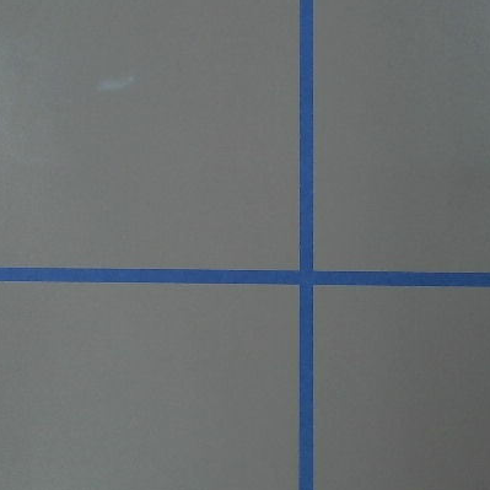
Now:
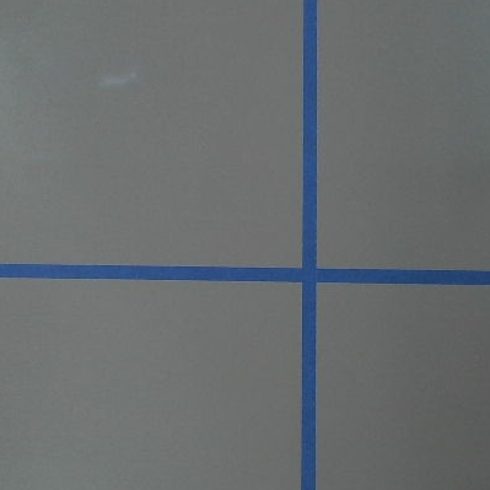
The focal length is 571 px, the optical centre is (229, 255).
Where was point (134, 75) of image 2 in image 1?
[131, 79]
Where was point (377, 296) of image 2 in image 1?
[374, 298]
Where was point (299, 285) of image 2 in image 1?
[296, 287]
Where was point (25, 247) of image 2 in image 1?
[23, 250]
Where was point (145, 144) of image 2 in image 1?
[143, 147]
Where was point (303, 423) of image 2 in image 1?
[301, 425]
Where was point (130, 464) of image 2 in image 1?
[129, 467]
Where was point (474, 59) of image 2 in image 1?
[470, 62]
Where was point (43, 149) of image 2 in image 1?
[41, 152]
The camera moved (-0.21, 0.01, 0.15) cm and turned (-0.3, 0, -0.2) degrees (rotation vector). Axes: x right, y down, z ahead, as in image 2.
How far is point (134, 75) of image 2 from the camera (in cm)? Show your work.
In image 1: (131, 79)
Lens distortion: small
With the camera's turn undone = (131, 79) rotated by (0.3, 0, 0.2) degrees = (131, 75)
Parallax in x = 131 - 134 = -3 px, too small to triangulate
Depth ~ 41.7 cm
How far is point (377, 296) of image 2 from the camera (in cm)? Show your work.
In image 1: (374, 298)
Lens distortion: small
With the camera's turn undone = (374, 298) rotated by (0.3, 0, 0.2) degrees = (374, 296)
Parallax in x = 374 - 377 = -3 px, too small to triangulate
Depth ~ 40.0 cm
